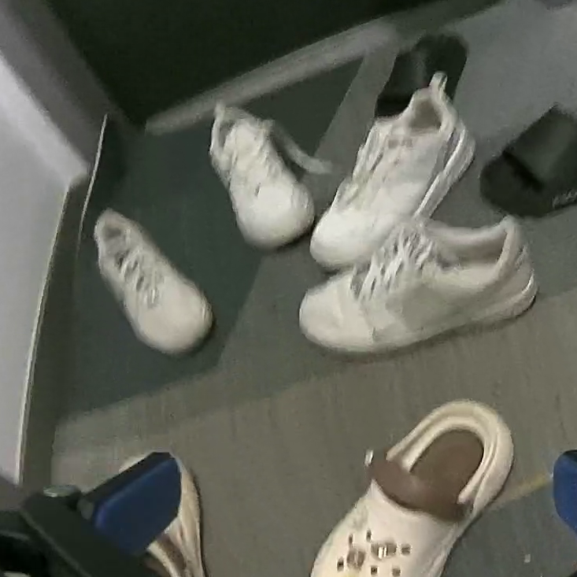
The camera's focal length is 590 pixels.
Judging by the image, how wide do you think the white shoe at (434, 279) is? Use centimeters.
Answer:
12.4
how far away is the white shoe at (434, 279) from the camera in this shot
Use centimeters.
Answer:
58.9
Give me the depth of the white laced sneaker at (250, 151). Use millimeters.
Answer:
832
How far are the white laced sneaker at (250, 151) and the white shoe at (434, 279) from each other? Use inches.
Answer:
15.8
